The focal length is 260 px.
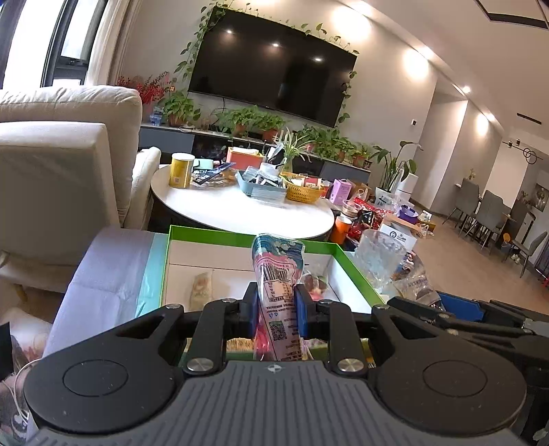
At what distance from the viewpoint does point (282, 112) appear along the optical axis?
2.404 meters

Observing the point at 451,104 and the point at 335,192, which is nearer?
the point at 335,192

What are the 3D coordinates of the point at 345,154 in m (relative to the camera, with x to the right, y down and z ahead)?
(0.785, -0.830, 2.671)

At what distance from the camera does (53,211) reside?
412 millimetres

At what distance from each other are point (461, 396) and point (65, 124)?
556 mm

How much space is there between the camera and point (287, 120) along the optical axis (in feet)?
8.080

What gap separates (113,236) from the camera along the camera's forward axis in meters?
0.378

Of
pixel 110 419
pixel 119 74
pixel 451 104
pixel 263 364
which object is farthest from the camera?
pixel 451 104

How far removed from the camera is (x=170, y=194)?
81.5cm

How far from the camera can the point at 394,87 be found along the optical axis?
2566 millimetres

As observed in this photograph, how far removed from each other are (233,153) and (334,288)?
95.8 centimetres

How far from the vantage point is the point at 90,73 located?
1.371m

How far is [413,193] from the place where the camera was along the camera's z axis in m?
3.813

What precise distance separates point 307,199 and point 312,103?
5.932ft

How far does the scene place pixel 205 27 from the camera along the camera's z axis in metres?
1.747

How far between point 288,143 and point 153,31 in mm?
1854

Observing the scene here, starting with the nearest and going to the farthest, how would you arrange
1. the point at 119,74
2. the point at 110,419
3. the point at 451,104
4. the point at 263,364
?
the point at 110,419
the point at 263,364
the point at 119,74
the point at 451,104

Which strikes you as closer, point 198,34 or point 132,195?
point 132,195

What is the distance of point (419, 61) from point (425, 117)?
2.691ft

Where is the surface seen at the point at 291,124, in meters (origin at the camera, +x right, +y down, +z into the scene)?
(0.175, -1.096, 2.500)

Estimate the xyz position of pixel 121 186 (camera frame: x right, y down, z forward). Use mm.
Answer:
(-371, -107, 541)

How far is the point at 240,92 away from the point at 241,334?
98.47 inches

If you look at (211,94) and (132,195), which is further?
(211,94)
